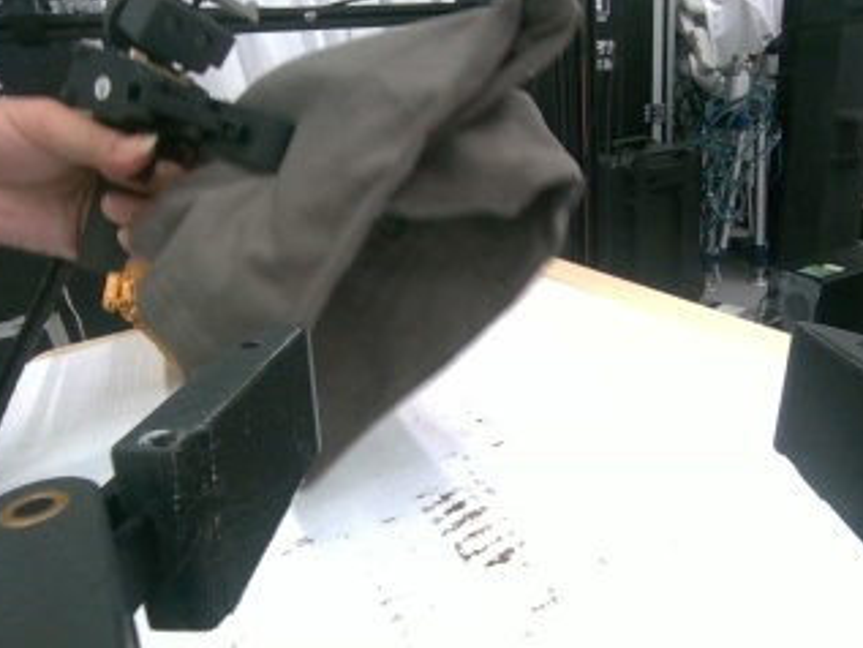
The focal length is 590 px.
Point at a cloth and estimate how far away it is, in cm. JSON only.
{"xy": [317, 240], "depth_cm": 22.7}
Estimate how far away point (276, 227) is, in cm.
23.5
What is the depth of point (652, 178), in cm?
202.7
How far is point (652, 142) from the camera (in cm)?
217.2
